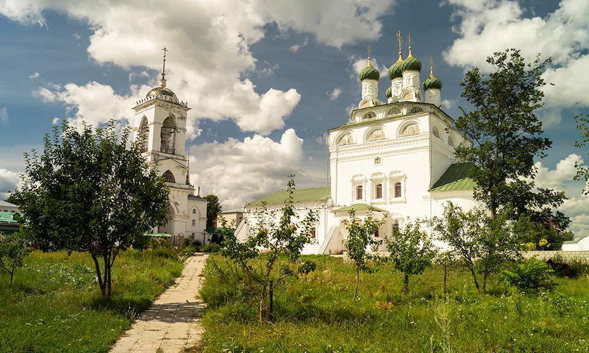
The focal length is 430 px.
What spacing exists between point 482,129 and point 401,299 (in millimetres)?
13569

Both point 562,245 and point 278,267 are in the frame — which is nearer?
point 278,267

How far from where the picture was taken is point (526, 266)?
10086 millimetres

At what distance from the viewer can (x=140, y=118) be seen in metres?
39.6

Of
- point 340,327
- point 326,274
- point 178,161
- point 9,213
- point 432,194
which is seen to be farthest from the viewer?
point 178,161

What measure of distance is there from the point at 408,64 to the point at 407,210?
447 inches

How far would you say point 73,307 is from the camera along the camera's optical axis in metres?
7.84

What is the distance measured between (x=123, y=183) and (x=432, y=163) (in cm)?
2115

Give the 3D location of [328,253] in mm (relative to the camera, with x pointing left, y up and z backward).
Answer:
(-2119, -4810, -26484)

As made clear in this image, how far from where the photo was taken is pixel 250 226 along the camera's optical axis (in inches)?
289

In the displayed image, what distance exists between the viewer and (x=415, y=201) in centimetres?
2623

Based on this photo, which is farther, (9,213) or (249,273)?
(9,213)

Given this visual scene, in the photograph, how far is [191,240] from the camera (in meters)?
35.1

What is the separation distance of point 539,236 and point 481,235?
11.0 m

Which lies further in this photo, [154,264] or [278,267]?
[154,264]

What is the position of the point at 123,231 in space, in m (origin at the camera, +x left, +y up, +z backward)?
(3.45, -1.11, -8.56)

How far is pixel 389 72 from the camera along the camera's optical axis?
32281mm

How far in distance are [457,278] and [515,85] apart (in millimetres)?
10648

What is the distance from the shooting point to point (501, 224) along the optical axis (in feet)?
34.6

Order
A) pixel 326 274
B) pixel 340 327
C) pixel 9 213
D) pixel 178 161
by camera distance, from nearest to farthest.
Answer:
pixel 340 327 < pixel 326 274 < pixel 9 213 < pixel 178 161

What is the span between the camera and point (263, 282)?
7.08 m

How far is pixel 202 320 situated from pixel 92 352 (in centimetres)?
238

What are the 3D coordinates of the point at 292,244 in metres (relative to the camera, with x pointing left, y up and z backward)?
(0.03, -1.10, -6.89)
